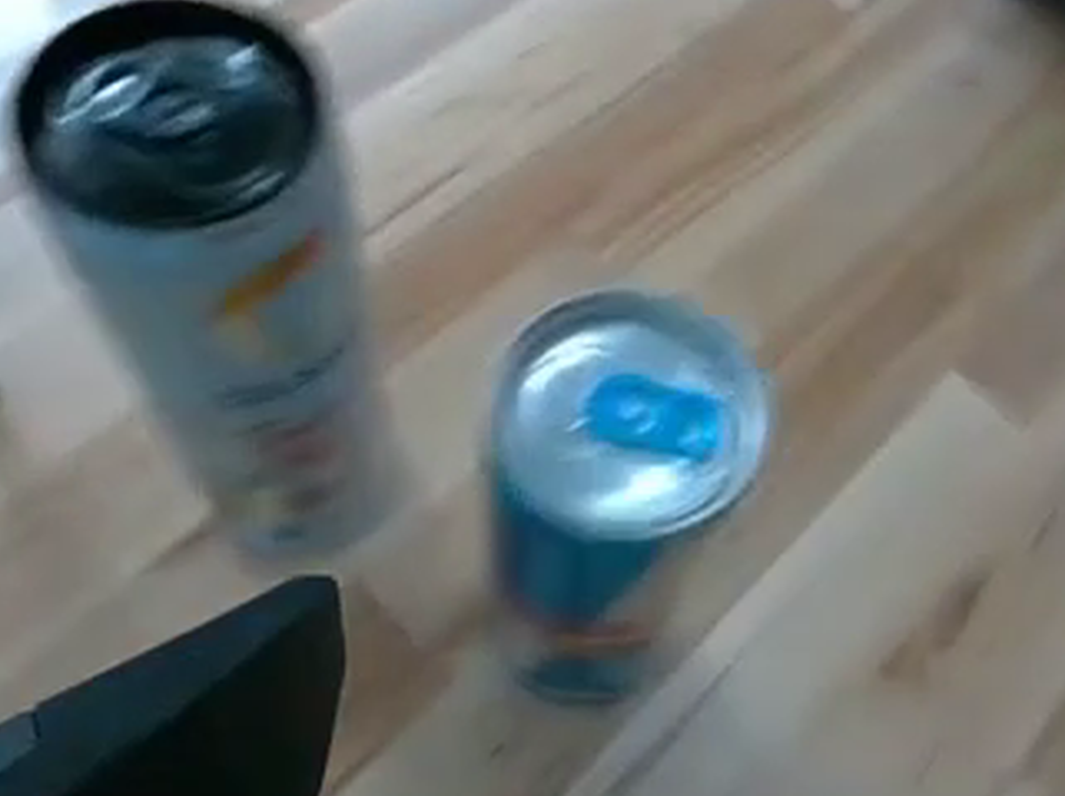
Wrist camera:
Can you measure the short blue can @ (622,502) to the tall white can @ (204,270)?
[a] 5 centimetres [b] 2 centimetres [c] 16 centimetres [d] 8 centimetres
d
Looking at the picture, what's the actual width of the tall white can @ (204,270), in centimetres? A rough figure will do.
5 centimetres
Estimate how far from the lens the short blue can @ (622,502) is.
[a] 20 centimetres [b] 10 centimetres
a
